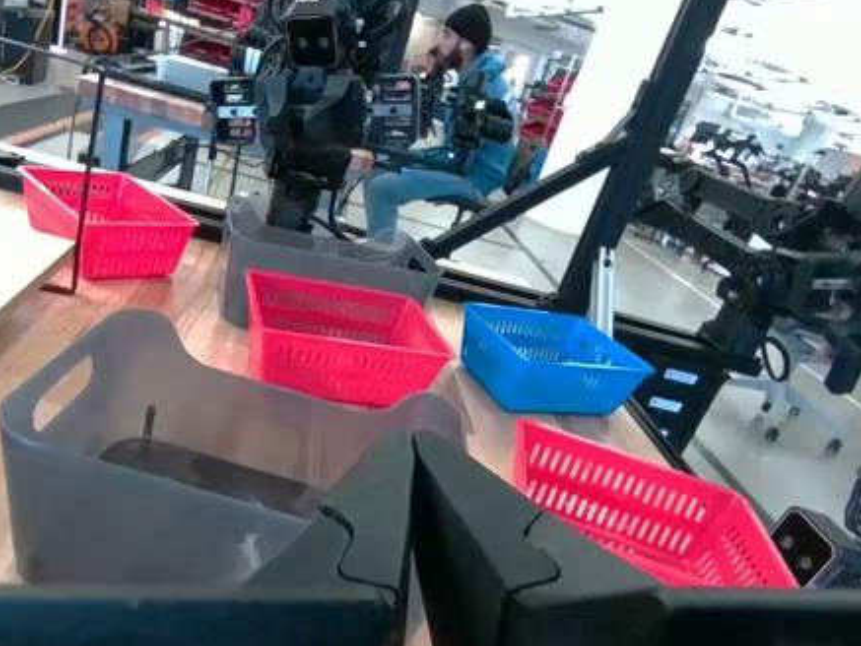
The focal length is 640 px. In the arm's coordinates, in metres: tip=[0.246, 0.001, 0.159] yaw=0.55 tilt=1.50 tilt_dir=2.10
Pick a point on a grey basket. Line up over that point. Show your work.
Grey basket: at (115, 524)
Spot straight below the gripper: below the image
Offset right in the image: about -0.079 m
Offset up in the image: about 0.109 m
Image right, in the arm's axes = (cos(yaw), sin(yaw)) = (cos(0.55), sin(0.55)) = (0.853, 0.523)
Image up, in the arm's axes = (-sin(yaw), cos(yaw)) = (-0.523, 0.853)
Move = offset right * image right + offset up * image up = -0.079 * (0.853, 0.523) + 0.109 * (-0.523, 0.853) = (-0.124, 0.052) m
Goal = tip + move = (0.246, 0.001) + (-0.124, 0.052) = (0.122, 0.053) m
Distance to move = sqrt((-0.124)^2 + 0.052^2) = 0.134 m
Lined up to begin with (within 0.02 m)? 0.134 >= 0.02, so no
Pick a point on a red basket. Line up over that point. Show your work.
Red basket: at (347, 345)
Spot straight below the gripper: below the image
Offset right in the image: about 0.009 m
Offset up in the image: about 0.327 m
Image right, in the arm's axes = (cos(yaw), sin(yaw)) = (cos(0.55), sin(0.55)) = (0.853, 0.523)
Image up, in the arm's axes = (-sin(yaw), cos(yaw)) = (-0.523, 0.853)
Move = offset right * image right + offset up * image up = 0.009 * (0.853, 0.523) + 0.327 * (-0.523, 0.853) = (-0.163, 0.284) m
Goal = tip + move = (0.246, 0.001) + (-0.163, 0.284) = (0.083, 0.285) m
Distance to move = sqrt((-0.163)^2 + 0.284^2) = 0.327 m
Lined up to begin with (within 0.02 m)? 0.327 >= 0.02, so no
